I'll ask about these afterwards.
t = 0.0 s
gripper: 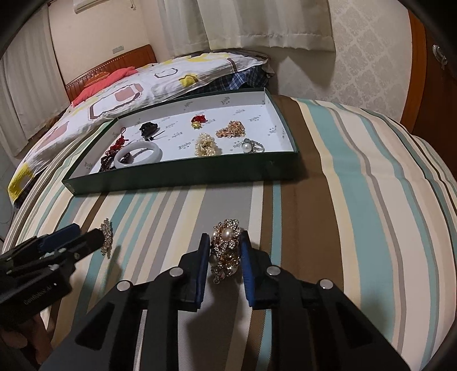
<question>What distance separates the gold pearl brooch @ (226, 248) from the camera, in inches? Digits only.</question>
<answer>4.4</answer>
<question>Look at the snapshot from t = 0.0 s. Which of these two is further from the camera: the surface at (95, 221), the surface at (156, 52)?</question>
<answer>surface at (156, 52)</answer>
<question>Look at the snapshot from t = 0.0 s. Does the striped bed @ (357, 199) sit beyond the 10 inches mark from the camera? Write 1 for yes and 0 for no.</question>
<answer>0</answer>
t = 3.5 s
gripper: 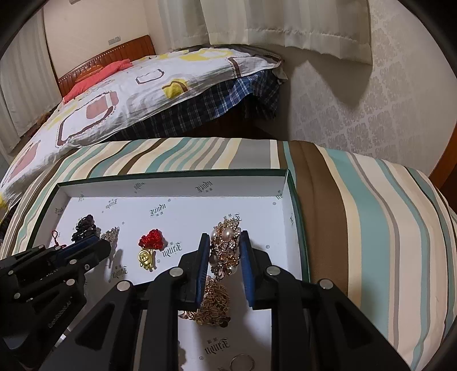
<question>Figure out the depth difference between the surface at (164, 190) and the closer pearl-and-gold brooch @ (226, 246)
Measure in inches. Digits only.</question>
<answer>1.6</answer>
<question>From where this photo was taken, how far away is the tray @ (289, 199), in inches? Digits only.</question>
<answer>5.5</answer>
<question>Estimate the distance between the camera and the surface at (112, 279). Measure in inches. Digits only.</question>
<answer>5.1</answer>
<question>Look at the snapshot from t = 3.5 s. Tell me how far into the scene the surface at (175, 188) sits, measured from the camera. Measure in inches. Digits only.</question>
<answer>6.7</answer>
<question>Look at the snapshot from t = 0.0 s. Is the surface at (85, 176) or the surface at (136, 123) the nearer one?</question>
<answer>surface at (85, 176)</answer>
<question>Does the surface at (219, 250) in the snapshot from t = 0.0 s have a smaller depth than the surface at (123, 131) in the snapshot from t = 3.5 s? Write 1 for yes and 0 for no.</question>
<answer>1</answer>
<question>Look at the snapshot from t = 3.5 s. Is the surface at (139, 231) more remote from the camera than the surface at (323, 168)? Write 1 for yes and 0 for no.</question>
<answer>0</answer>
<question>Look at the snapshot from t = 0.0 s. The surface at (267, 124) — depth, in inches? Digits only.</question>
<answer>9.6</answer>
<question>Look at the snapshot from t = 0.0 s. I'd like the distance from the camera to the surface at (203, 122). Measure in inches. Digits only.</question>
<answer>10.8</answer>
